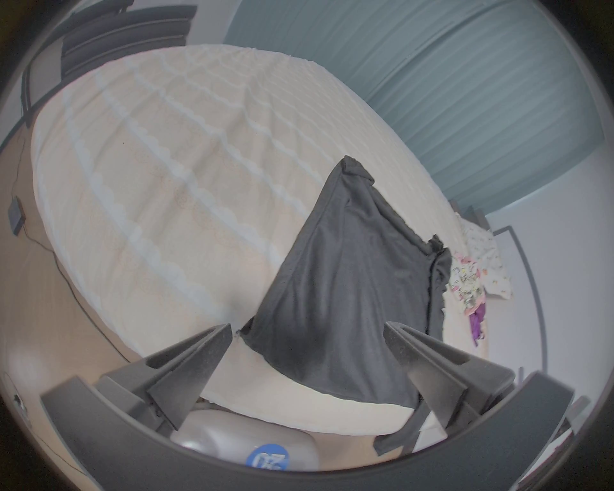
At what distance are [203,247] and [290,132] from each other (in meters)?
0.251

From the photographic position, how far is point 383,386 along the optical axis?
0.175 m

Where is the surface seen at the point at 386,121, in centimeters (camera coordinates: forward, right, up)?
(114.2, 69.0, 107.3)

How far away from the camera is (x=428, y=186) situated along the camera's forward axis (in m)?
0.796

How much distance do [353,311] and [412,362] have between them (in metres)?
0.136

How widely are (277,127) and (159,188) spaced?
0.218 m

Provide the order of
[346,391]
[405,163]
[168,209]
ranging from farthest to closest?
[405,163], [346,391], [168,209]

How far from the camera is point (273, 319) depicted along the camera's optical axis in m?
0.141

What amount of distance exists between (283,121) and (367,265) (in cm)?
29.7

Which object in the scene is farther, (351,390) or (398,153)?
(398,153)

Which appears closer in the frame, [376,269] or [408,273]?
[376,269]

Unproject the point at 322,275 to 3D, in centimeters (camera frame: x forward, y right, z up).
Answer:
(18.8, 1.9, -3.4)

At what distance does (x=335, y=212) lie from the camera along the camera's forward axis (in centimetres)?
23.8

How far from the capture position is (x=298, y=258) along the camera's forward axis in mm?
179

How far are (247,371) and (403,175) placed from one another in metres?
0.707

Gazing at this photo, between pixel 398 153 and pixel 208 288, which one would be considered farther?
pixel 398 153

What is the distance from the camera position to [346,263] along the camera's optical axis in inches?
8.48

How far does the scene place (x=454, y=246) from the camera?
2.213ft

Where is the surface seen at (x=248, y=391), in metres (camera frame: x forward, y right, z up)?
(0.111, -0.051, -0.127)

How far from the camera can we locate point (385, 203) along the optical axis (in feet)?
1.104

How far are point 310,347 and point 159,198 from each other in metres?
0.209

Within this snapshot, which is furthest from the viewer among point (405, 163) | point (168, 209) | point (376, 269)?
point (405, 163)

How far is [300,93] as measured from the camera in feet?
1.220
